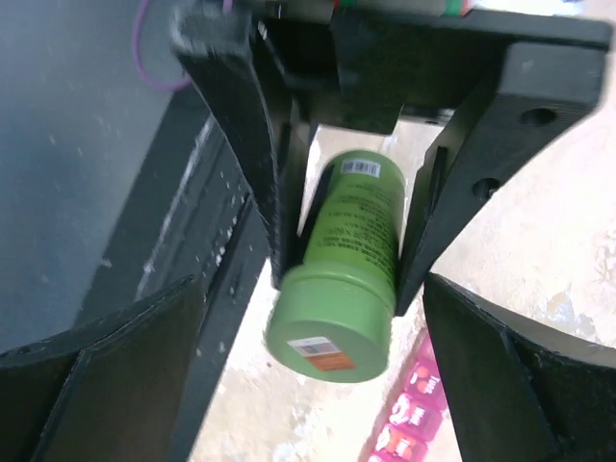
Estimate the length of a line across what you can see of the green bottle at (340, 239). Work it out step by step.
True size ≈ 10.9 cm
Endpoints: (322, 379), (352, 151)
Apparent size = sqrt((352 - 322)^2 + (379 - 151)^2) = 230 px
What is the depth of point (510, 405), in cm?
8.5
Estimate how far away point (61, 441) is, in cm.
6.8
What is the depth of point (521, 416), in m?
0.08
